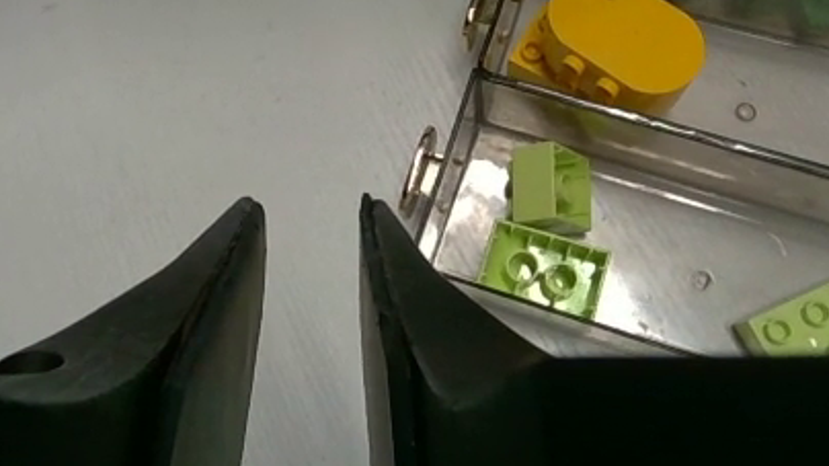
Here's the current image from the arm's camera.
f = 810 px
the green brick at (557,272) lateral offset from the fingertips (cm): right 9.3
the green lego at (546,173) left-right relation to gripper: right
forward reach from the gripper tips to the green brick at (557,272) (cm): 8.2
the green lego at (546,173) depth (cm): 32.1
